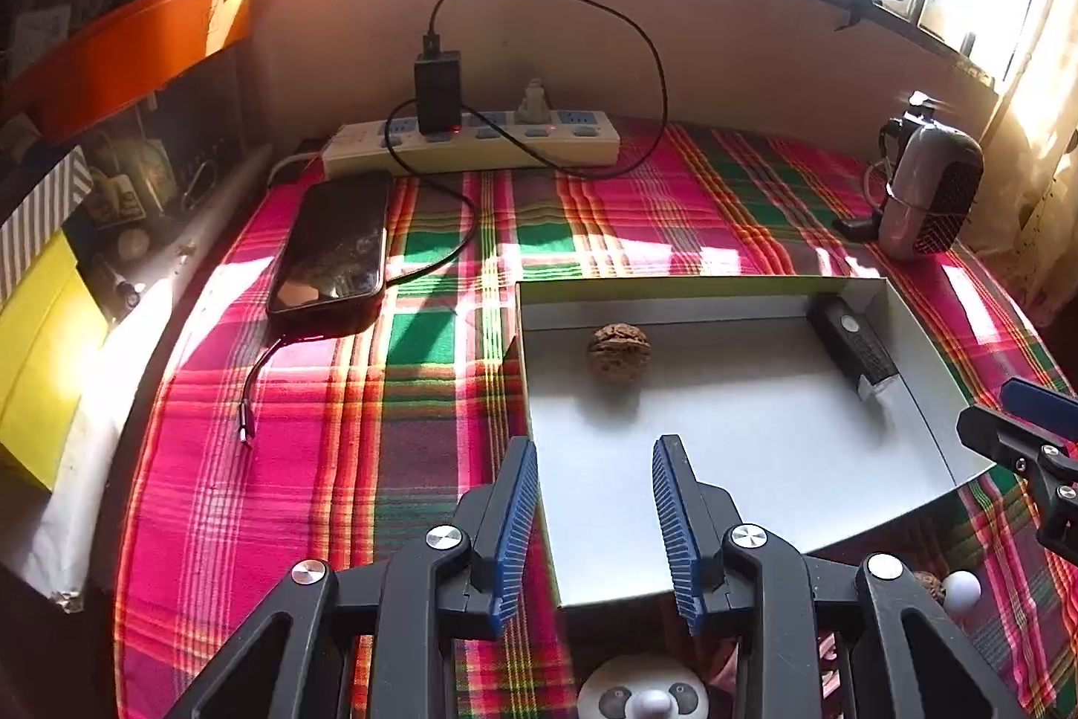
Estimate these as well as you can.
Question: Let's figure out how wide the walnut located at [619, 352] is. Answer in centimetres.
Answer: 2.9 centimetres

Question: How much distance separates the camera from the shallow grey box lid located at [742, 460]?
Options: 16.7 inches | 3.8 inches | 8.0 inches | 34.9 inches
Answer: 8.0 inches

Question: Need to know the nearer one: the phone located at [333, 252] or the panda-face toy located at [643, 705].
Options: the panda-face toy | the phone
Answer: the panda-face toy

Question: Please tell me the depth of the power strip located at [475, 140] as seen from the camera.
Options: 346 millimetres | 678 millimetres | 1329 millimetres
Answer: 346 millimetres

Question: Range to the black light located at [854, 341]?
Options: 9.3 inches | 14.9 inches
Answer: 9.3 inches

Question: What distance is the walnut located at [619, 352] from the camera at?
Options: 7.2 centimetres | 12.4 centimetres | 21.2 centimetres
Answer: 21.2 centimetres

